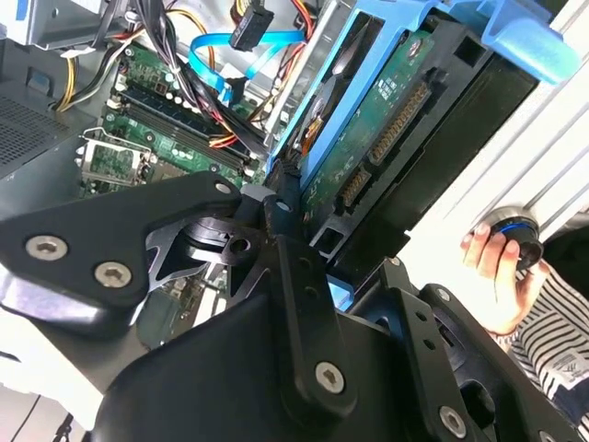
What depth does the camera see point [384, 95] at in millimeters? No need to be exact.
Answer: 116
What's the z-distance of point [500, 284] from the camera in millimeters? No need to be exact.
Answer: 413
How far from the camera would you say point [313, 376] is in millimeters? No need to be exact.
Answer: 61
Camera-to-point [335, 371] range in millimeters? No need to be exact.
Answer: 65
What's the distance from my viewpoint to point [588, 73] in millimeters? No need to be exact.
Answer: 362
